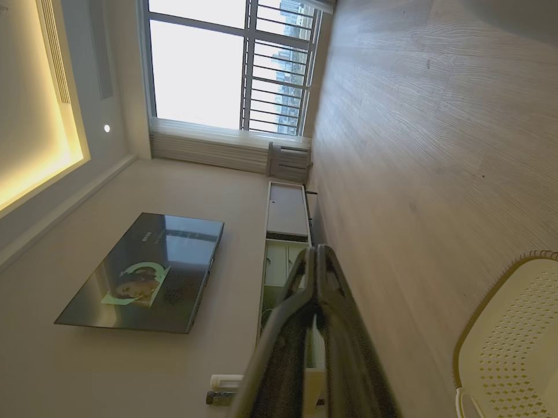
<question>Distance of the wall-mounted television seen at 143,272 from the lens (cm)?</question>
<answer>213.8 cm</answer>
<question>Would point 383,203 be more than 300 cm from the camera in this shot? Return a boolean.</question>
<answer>false</answer>
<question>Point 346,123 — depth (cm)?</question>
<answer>203.1 cm</answer>
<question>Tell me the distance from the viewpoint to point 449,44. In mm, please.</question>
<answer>819 mm</answer>
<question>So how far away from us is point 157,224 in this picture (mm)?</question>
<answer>2650 mm</answer>
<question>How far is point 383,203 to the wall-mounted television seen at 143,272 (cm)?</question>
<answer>174.1 cm</answer>
